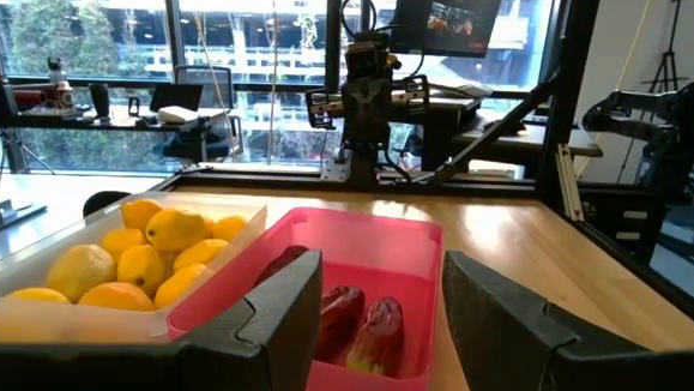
Calculate the distance from the spot at <317, 76> to the spot at <607, 301>.
a) 2.13 m
b) 3.21 m
c) 4.85 m
Answer: b) 3.21 m
Of the spot at <98, 36> and the spot at <435, 157>, which has the smaller depth?
a) the spot at <435, 157>
b) the spot at <98, 36>
Answer: a) the spot at <435, 157>
Which is further off, the spot at <124, 161> or the spot at <607, 301>?
a) the spot at <124, 161>
b) the spot at <607, 301>
Answer: a) the spot at <124, 161>
Compute the norm of the vector from the spot at <126, 0> to the spot at <435, 157>.
a) 7.00 m
b) 4.77 m
c) 3.25 m
d) 2.21 m
Answer: c) 3.25 m
What's the z-distance of the spot at <317, 76> from the camera?
a) 3.37 m
b) 1.21 m
c) 2.39 m
d) 1.70 m
Answer: a) 3.37 m
Compute the depth of the spot at <126, 0> in camera coordinates.
a) 2.11 m
b) 3.14 m
Answer: b) 3.14 m
What is the distance between the camera and the spot at <529, 348>?
a) 0.06 m
b) 0.10 m
Answer: a) 0.06 m
The spot at <529, 348> from the spot at <98, 36>, distance?
a) 3.97 m
b) 7.66 m
Answer: a) 3.97 m
